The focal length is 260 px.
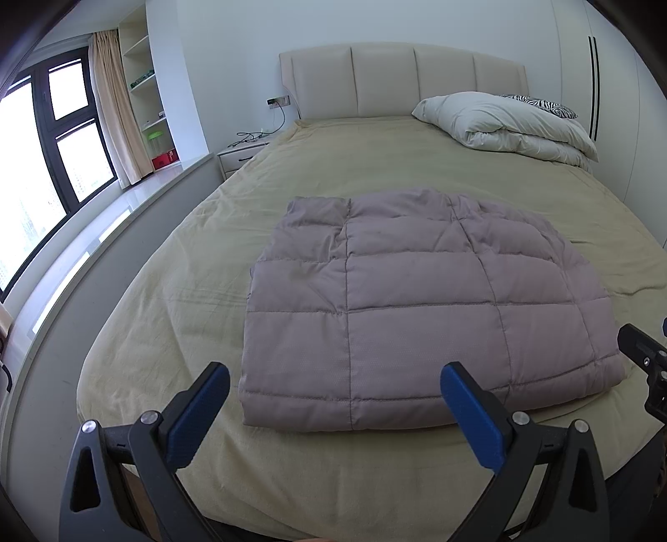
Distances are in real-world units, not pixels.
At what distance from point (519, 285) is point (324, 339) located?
0.200 m

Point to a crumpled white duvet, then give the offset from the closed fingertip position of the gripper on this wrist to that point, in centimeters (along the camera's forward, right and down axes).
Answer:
(509, 125), offset (55.5, 69.3, -68.3)

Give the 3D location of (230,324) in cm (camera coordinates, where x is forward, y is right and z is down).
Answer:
(32.2, -13.9, 4.7)

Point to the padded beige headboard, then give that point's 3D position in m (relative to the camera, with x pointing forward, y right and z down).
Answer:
[400, 79], at (1.208, 0.427, -1.350)

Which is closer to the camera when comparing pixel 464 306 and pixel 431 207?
pixel 464 306

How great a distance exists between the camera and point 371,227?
1.001 ft

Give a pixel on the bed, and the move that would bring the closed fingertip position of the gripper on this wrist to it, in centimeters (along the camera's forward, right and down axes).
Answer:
(167, 334), offset (18.8, -24.7, 3.2)

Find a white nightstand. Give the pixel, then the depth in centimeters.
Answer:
[240, 156], 156.1 centimeters

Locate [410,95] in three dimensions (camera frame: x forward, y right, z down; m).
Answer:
(1.271, 0.494, -1.259)

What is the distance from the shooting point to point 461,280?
0.227 metres

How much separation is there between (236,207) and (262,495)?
1.984ft

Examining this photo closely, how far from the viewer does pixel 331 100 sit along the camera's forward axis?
1.389m

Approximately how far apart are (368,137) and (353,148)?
204 millimetres

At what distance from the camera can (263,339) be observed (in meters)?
0.209

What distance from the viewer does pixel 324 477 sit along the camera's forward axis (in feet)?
0.565

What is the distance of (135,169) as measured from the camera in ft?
5.547

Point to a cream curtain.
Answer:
[115, 109]

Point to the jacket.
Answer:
[417, 313]

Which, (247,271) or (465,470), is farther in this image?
(247,271)

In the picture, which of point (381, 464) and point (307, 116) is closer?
point (381, 464)

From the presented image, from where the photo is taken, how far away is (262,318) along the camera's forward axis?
223mm

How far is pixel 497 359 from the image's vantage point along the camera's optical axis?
0.553 feet

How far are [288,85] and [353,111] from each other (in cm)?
51.5
